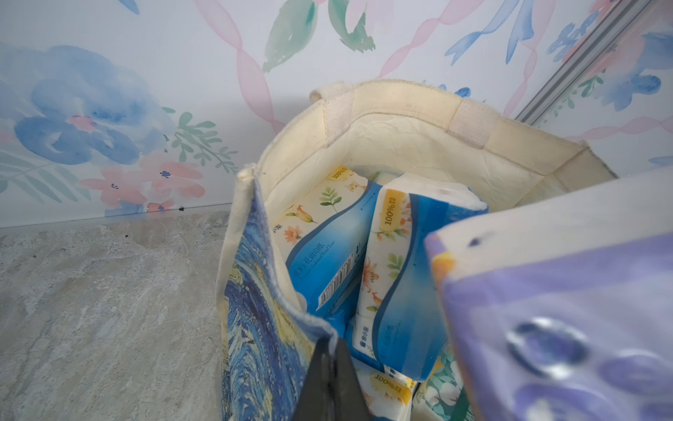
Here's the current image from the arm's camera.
Question: Say whether the point at x=188, y=229 is located less than 610 mm from the camera that shot this.
Answer: yes

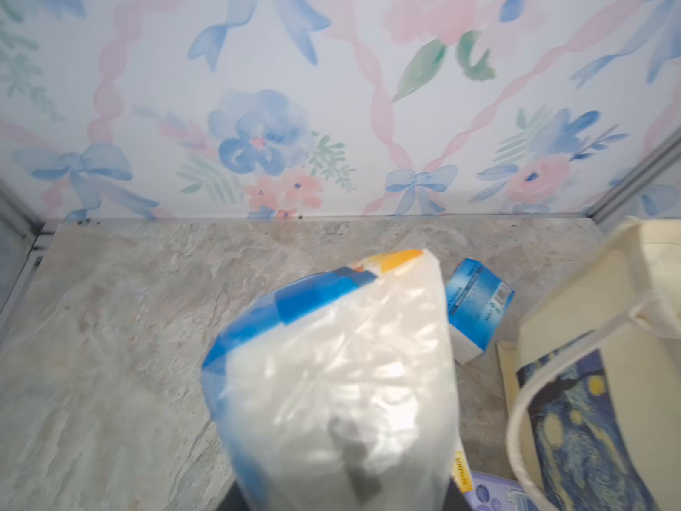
Question: Say whether the point at x=92, y=243 is located less than 300 mm from the camera that shot this.
Answer: no

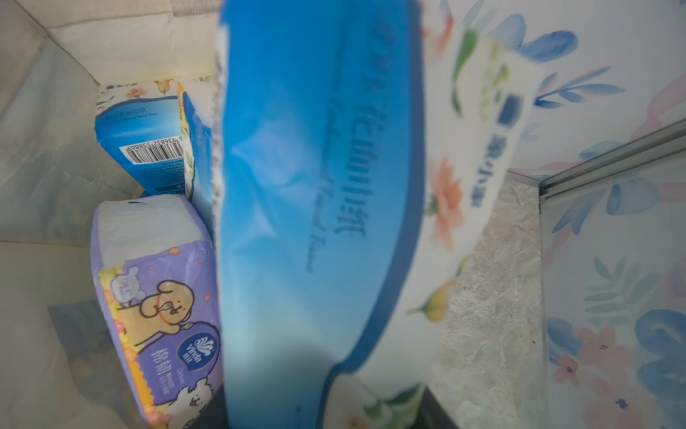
Question: Say whether the point at x=461, y=312 is located less than 310 mm from the camera that shot this.
Answer: no

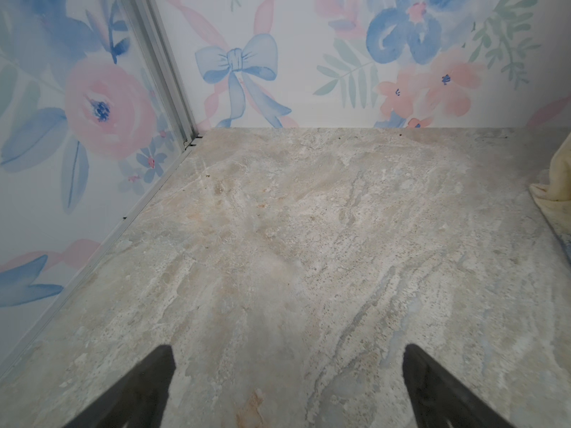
Question: Say whether the point at x=283, y=199 is located less than 380 mm from the camera that shot this.
Answer: yes

